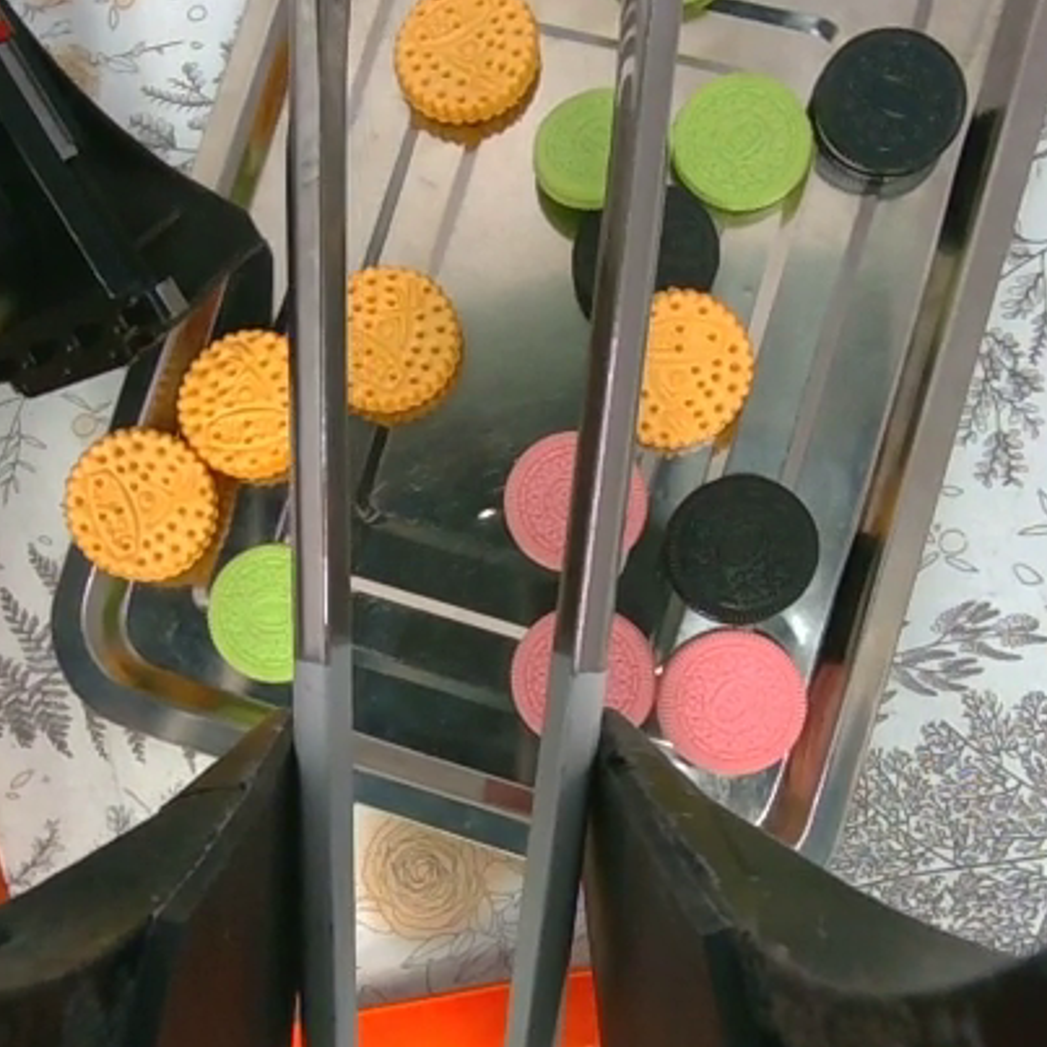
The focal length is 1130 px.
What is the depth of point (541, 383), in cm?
36.8
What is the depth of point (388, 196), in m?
0.379
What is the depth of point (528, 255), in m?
0.372
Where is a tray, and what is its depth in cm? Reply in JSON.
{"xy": [858, 281], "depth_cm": 35.9}
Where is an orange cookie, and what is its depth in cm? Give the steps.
Position in the image: (468, 37)
Edges: (396, 50), (536, 50)
Apparent size = 536 − 396 = 140 px
True size ≈ 4.7 cm
Distance = focal length × true size ÷ apparent size = 1130 × 4.7 ÷ 140 = 37.9 cm
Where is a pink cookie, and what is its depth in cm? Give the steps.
Position in the image: (736, 692)
Edges: (661, 702), (806, 702)
Apparent size = 806 − 661 = 145 px
True size ≈ 4.4 cm
Distance = focal length × true size ÷ apparent size = 1130 × 4.4 ÷ 145 = 34.3 cm
